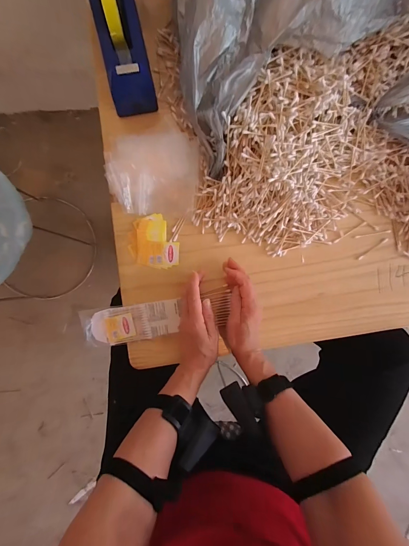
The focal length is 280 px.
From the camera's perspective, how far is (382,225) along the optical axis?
50.9cm

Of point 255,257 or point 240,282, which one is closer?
point 240,282

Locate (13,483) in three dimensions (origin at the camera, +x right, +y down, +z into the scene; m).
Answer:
(-0.654, 0.722, 0.958)

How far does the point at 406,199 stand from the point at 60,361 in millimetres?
1058

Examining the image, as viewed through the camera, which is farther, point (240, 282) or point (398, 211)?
point (398, 211)

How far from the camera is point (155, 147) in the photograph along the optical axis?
0.45 metres

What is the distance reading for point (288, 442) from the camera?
0.34 meters

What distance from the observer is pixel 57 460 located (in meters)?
0.92

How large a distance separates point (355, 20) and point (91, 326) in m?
0.60

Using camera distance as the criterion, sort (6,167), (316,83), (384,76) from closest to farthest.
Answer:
(316,83)
(384,76)
(6,167)

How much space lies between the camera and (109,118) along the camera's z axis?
477 millimetres

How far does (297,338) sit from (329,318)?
0.07 m

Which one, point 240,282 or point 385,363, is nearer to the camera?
point 240,282

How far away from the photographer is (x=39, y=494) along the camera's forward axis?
3.022 feet

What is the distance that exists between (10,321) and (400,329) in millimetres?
1092

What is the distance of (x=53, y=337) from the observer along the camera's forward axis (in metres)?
0.95

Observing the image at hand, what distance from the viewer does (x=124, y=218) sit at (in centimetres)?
47.4

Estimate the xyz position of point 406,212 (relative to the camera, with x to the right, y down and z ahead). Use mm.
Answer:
(357, -107, 493)

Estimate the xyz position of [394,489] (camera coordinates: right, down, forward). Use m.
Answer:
(0.674, 0.767, 0.984)

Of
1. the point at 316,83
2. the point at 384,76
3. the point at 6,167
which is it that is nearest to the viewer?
the point at 316,83

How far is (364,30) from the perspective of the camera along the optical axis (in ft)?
1.33

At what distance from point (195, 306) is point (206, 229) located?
0.465 feet

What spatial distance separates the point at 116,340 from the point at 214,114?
0.39 m
